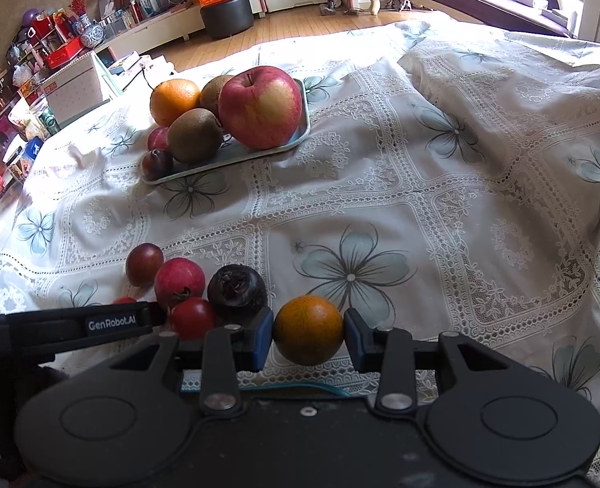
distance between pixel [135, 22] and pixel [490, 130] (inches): 128.9
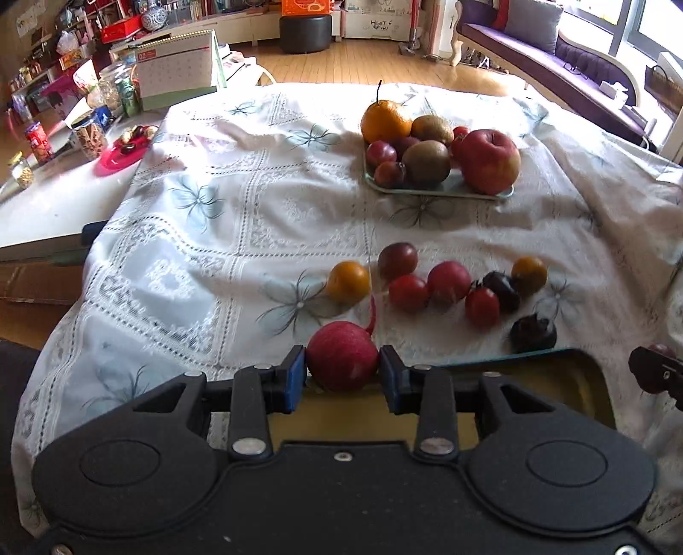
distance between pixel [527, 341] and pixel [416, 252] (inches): 5.6
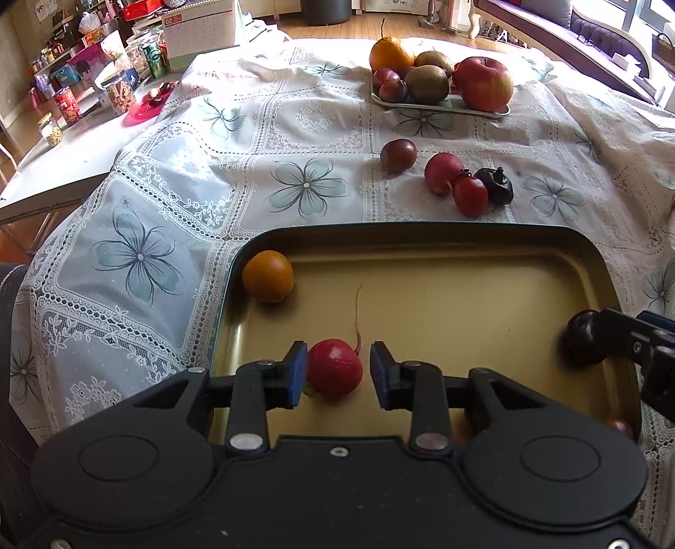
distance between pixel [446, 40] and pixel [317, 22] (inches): 37.2
